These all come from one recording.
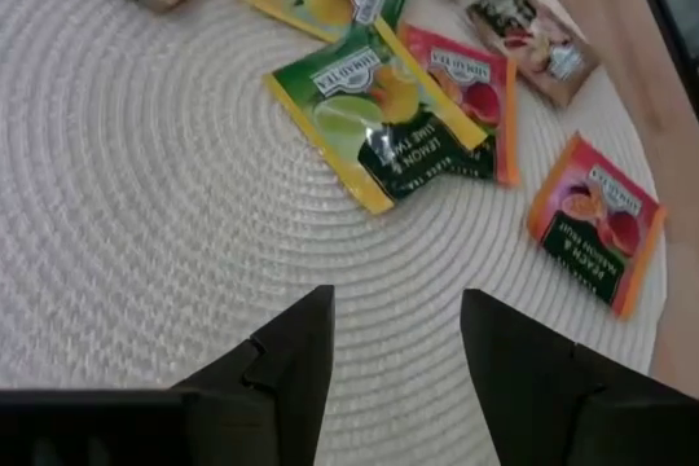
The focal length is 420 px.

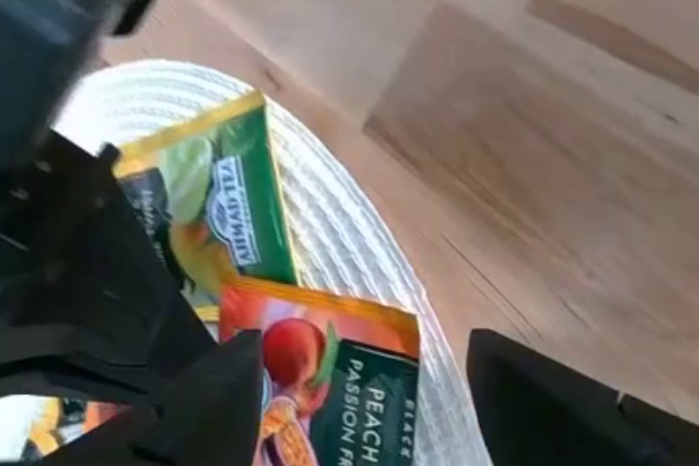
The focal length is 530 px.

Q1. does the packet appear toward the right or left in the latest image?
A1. Left.

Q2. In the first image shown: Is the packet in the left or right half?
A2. Right.

